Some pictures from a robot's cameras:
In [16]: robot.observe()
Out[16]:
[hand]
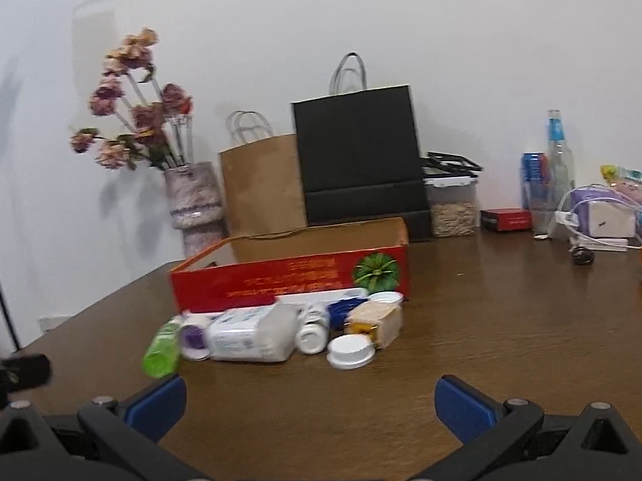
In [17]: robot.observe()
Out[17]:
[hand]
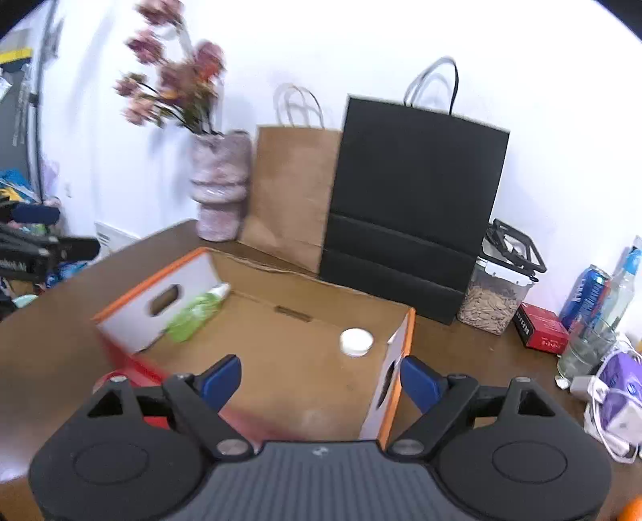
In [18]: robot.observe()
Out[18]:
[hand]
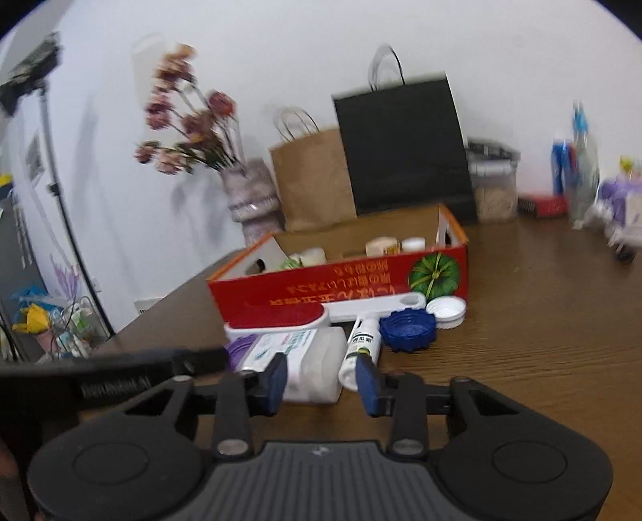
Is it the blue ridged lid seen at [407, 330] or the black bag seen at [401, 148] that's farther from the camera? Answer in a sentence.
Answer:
Between the blue ridged lid seen at [407, 330] and the black bag seen at [401, 148], the object deeper in the scene is the black bag.
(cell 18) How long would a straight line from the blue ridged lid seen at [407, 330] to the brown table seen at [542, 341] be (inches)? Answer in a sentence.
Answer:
The actual distance between the blue ridged lid seen at [407, 330] and the brown table seen at [542, 341] is close to 5 inches.
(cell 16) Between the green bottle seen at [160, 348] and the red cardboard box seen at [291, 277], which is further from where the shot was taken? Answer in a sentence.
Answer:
Given the red cardboard box seen at [291, 277] and the green bottle seen at [160, 348], the farther one from the lens is the red cardboard box.
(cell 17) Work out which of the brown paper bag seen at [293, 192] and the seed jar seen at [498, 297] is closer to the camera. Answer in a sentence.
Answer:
Depth-wise, of the brown paper bag seen at [293, 192] and the seed jar seen at [498, 297], the nearer is the seed jar.
